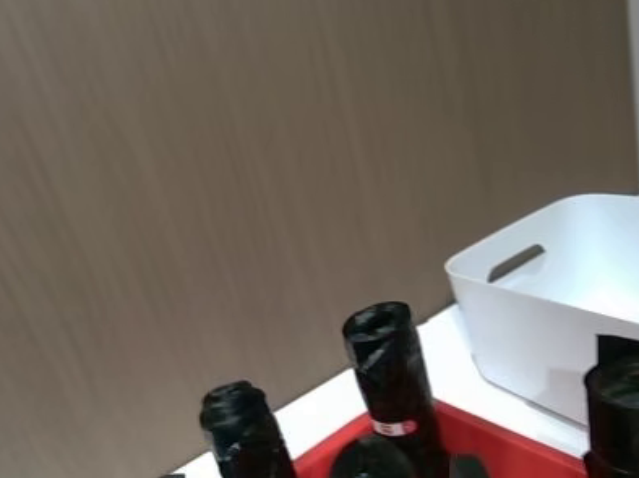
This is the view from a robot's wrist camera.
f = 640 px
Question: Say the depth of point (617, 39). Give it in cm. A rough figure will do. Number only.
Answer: 83

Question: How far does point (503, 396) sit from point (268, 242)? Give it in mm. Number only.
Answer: 255

